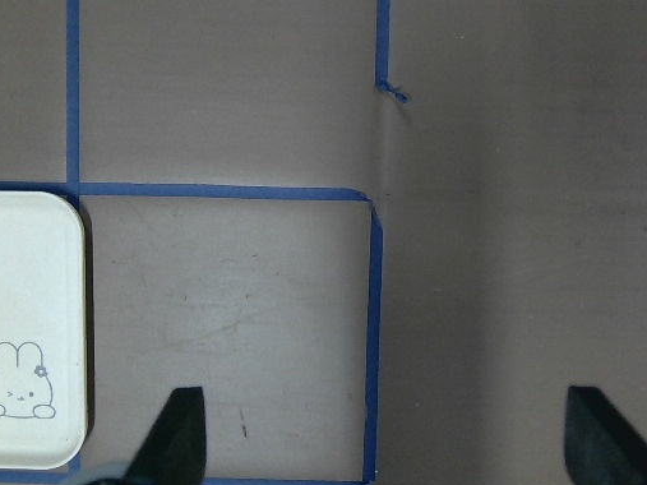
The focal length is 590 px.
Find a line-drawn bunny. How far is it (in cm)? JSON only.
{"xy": [19, 388], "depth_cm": 47.7}
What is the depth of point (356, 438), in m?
0.481
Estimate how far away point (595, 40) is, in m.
0.459
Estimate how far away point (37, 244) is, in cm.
46.8
